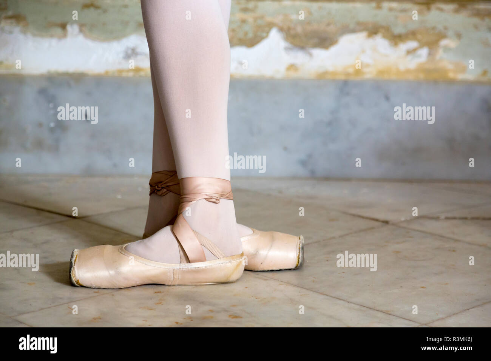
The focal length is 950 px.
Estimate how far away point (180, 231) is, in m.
1.26
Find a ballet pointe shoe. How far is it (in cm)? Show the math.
Position in the image: (156, 272)
Edge pixels: (73, 284), (232, 197)
Size in pixels = √((232 - 73)² + (284 - 197)²) = 181 px
Real size ≈ 24.0 cm
Distance from the camera = focal length · real size / size in pixels = 950 · 24.0 / 181 = 126.0 cm
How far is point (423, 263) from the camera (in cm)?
139.6
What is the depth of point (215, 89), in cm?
125.2
